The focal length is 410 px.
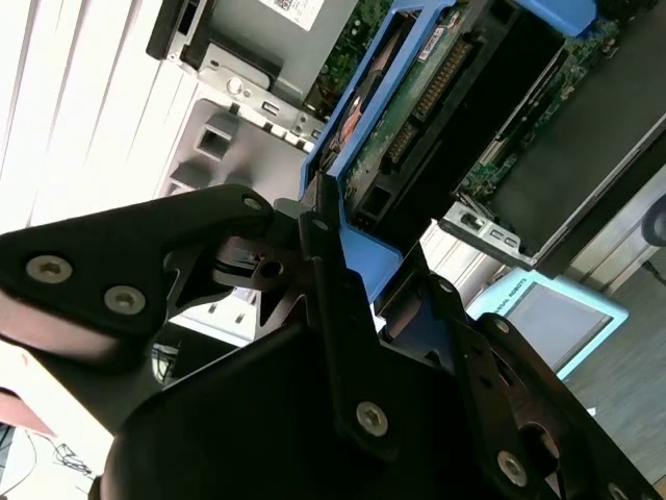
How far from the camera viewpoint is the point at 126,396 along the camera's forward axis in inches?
2.60

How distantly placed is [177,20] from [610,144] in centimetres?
34.1

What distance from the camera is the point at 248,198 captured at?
0.112 m

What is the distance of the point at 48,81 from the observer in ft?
1.350

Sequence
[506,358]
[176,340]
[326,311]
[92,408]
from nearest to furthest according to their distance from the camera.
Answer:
1. [92,408]
2. [326,311]
3. [506,358]
4. [176,340]

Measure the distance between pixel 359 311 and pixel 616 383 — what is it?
7.751 ft

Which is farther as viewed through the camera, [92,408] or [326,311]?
[326,311]

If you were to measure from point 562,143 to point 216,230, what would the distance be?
41.7 centimetres

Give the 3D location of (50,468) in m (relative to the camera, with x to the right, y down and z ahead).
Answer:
(-1.193, 0.935, 1.727)

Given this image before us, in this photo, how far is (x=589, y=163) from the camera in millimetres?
351

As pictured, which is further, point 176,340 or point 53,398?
point 176,340

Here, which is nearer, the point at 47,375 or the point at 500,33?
the point at 47,375

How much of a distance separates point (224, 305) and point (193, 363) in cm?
82.3

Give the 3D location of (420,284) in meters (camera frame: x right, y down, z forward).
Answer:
(0.028, 0.012, 0.130)

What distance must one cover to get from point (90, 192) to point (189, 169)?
125 mm

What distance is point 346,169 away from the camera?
0.527ft

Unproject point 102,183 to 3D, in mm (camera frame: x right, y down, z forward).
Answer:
(-262, -73, 467)

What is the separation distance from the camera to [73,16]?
385mm

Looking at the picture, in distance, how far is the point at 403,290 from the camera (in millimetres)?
133

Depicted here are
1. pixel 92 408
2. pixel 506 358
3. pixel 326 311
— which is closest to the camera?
pixel 92 408

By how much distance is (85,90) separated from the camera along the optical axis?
417mm

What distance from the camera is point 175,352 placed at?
1314mm
